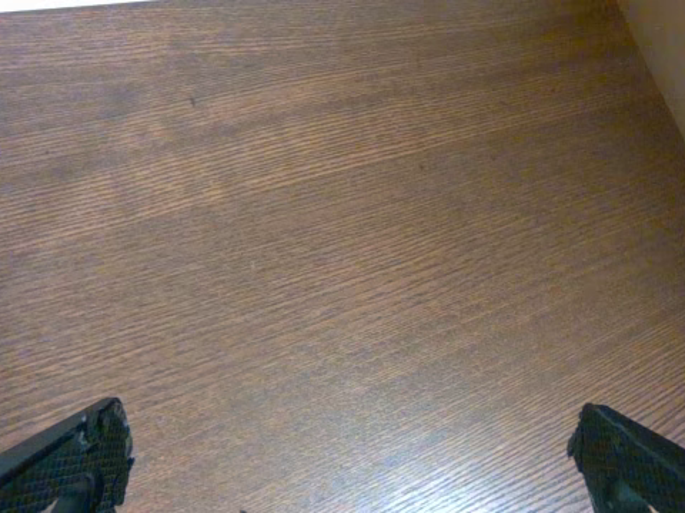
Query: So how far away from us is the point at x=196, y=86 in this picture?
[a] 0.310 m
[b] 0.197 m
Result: a
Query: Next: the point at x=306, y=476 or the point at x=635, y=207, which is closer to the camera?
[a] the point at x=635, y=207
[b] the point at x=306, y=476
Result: b
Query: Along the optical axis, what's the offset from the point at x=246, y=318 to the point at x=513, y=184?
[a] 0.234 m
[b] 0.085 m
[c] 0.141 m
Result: b
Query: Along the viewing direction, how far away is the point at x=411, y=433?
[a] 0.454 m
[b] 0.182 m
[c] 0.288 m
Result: c
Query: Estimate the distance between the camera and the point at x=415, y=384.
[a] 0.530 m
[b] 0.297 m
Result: b
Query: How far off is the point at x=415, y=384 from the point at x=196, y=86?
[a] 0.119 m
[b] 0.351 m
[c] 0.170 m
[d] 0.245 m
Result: d
